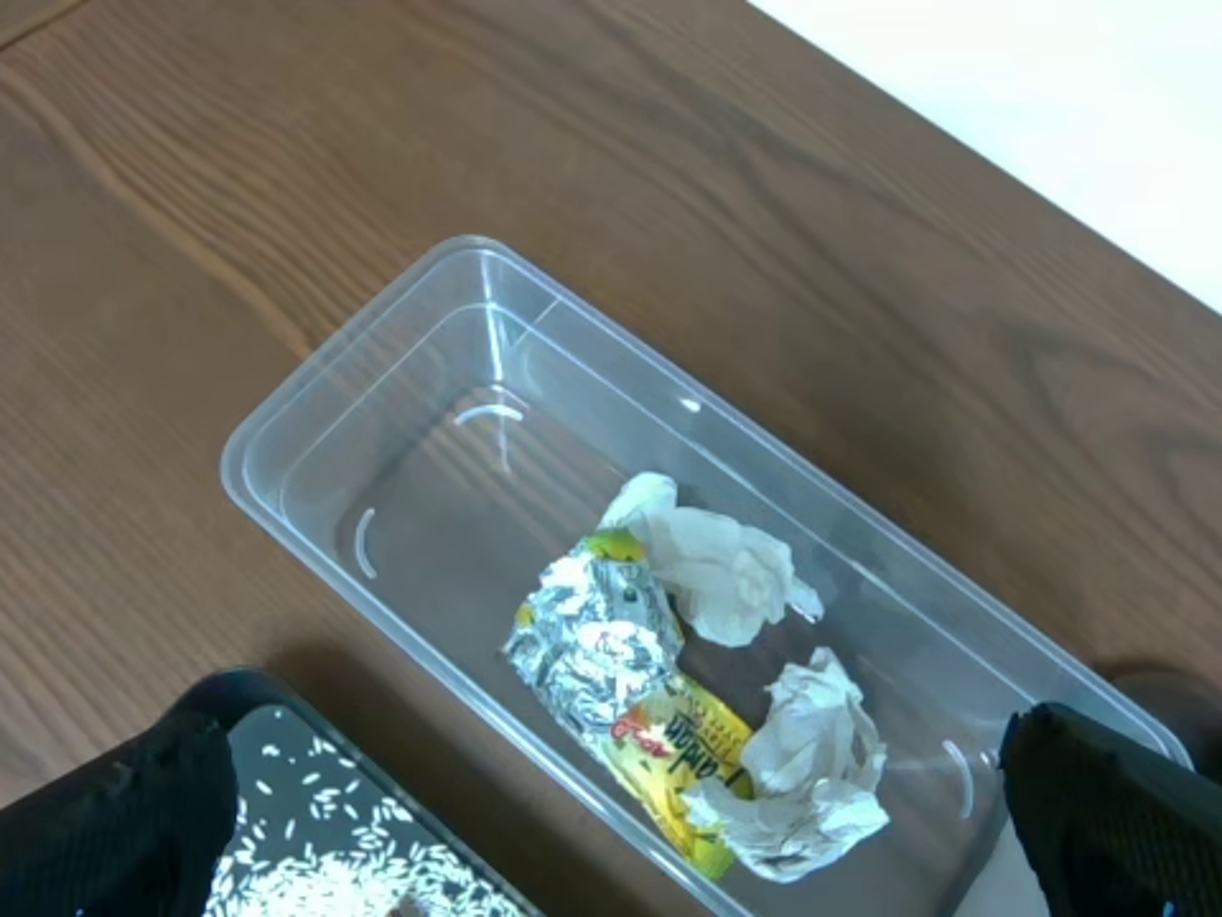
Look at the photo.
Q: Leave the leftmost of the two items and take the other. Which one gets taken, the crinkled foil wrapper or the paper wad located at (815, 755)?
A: the paper wad
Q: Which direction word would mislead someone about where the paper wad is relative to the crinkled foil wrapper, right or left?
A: left
